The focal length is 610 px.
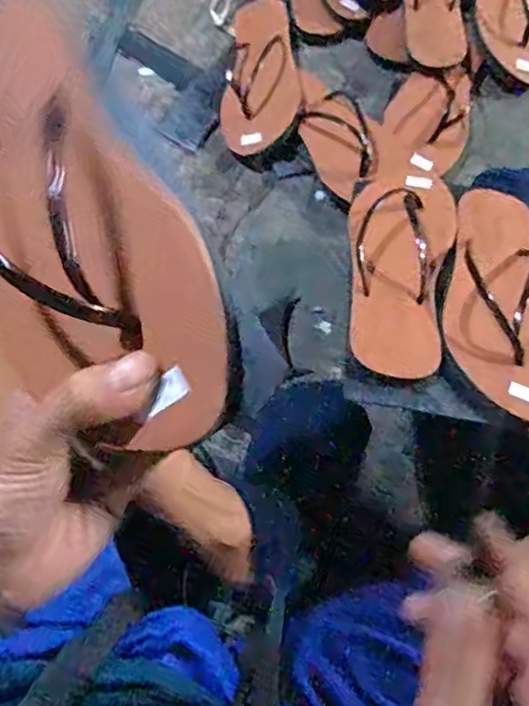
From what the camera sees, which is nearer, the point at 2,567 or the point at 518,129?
the point at 2,567

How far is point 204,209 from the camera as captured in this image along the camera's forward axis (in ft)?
2.293

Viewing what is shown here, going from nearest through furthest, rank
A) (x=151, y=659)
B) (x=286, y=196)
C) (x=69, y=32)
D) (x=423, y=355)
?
1. (x=151, y=659)
2. (x=423, y=355)
3. (x=286, y=196)
4. (x=69, y=32)

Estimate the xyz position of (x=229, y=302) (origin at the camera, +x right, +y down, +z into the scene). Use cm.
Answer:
(-3.8, -5.6, 65.7)

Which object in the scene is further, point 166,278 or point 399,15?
point 399,15

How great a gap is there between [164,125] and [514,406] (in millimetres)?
540

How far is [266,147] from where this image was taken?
0.707 metres

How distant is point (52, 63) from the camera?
0.801m

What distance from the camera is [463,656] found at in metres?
0.255

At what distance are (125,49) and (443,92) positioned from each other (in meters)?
0.429

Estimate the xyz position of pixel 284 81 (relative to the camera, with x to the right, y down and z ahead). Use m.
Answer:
(0.024, -0.330, 0.712)

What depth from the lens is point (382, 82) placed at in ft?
2.437

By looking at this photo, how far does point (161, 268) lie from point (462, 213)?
418mm

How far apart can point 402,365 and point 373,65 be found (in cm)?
46.0

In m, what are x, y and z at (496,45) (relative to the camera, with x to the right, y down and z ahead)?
(0.284, -0.376, 0.720)

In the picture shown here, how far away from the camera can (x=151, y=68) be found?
2.599ft

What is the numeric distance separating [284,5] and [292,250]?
1.197 feet

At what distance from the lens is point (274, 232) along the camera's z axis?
2.277 feet

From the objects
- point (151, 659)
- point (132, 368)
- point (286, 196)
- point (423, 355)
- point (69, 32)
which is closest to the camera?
point (132, 368)

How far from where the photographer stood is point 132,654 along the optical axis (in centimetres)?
40.8

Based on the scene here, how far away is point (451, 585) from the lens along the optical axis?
0.266 meters

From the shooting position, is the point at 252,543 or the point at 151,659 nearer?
the point at 151,659

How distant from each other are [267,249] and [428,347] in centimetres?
26.6
